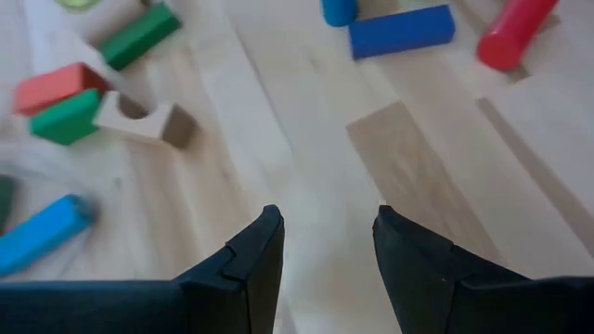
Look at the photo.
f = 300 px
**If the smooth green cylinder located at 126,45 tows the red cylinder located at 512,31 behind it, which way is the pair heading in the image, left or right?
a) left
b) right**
a

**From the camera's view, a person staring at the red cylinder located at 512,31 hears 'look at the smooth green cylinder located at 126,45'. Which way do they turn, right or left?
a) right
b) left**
b

